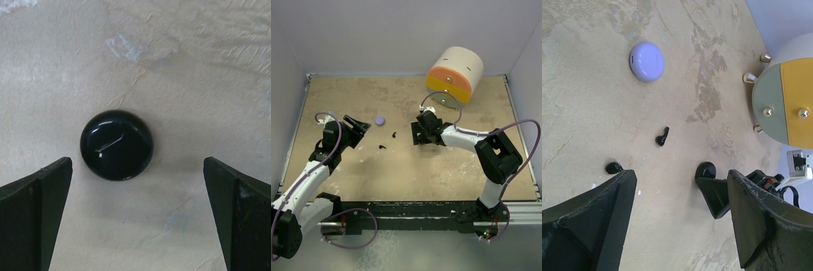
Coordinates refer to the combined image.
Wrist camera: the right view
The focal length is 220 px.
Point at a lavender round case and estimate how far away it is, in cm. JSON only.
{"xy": [647, 61], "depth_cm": 27.3}
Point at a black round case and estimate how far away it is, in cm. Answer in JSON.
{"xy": [706, 170], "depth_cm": 40.8}
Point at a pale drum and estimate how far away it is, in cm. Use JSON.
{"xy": [810, 96], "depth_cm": 44.9}
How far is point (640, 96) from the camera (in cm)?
29.5
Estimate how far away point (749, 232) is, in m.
0.095
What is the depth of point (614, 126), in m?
0.269
